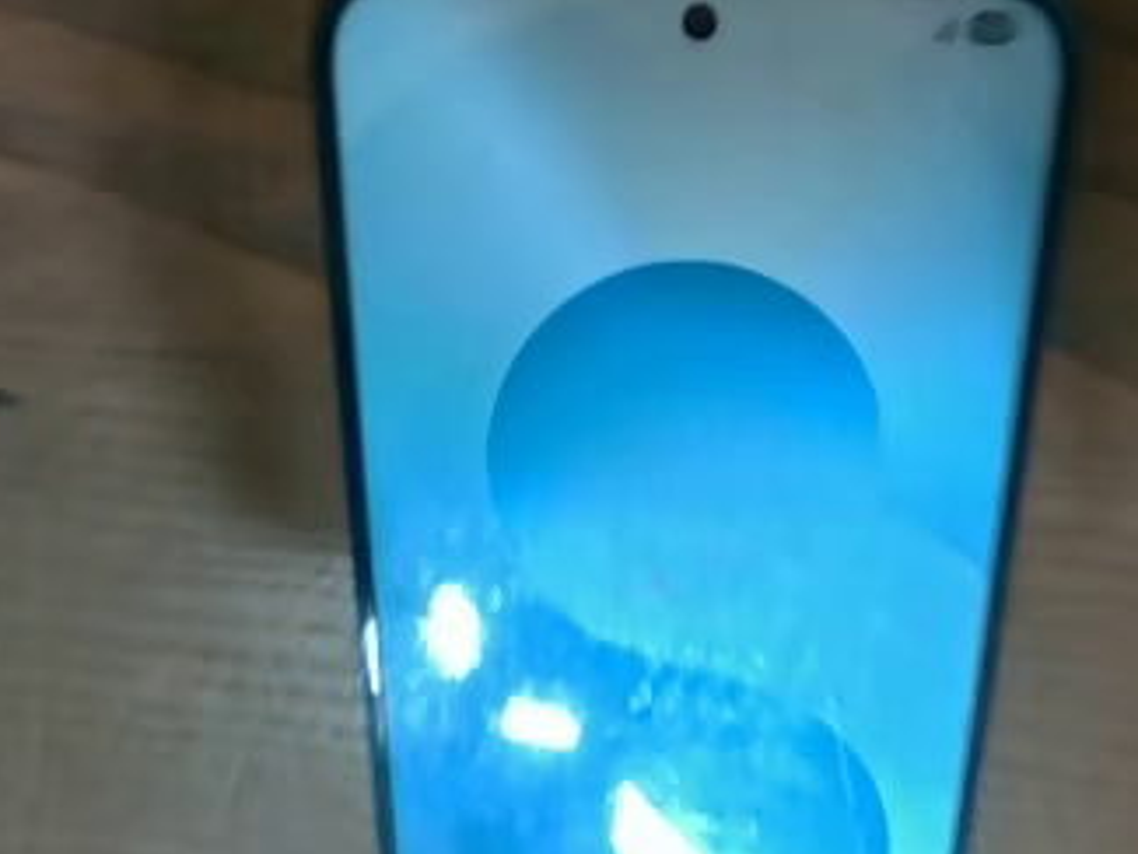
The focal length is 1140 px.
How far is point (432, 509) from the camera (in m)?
0.13
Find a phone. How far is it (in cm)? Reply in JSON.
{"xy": [695, 183], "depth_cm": 11.8}
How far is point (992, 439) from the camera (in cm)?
12.9
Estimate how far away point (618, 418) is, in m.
0.13
